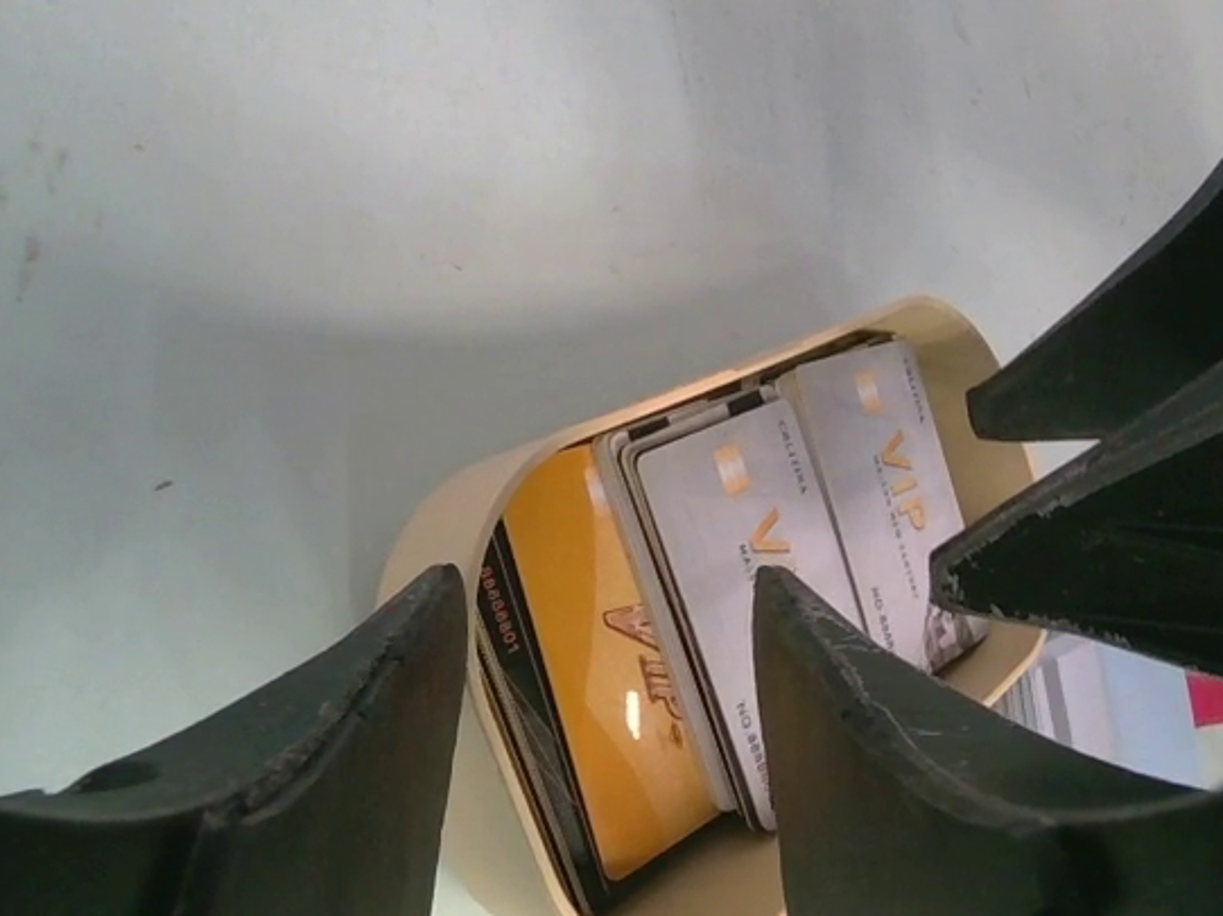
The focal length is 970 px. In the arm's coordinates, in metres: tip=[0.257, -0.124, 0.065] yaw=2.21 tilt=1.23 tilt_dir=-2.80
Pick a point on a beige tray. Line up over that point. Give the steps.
Beige tray: pixel (701, 914)
Going straight down, the gripper lands at: (420, 618)
Error right in the image ≈ 0.042 m
Error up in the image ≈ -0.055 m
Image right, in the arm's axes = (cos(yaw), sin(yaw)) = (cos(2.21), sin(2.21)) = (-0.597, 0.803)
Image up, in the arm's axes = (-sin(yaw), cos(yaw)) = (-0.803, -0.597)
Move = error right × image right + error up × image up = 0.042 × (-0.597, 0.803) + (-0.055) × (-0.803, -0.597) = (0.019, 0.067) m
Goal = tip + move = (0.257, -0.124) + (0.019, 0.067) = (0.276, -0.057) m
Length of the move = √(0.019² + 0.067²) = 0.070 m
Lined up before the move (within 0.02 m)? 0.070 ≥ 0.02, so no
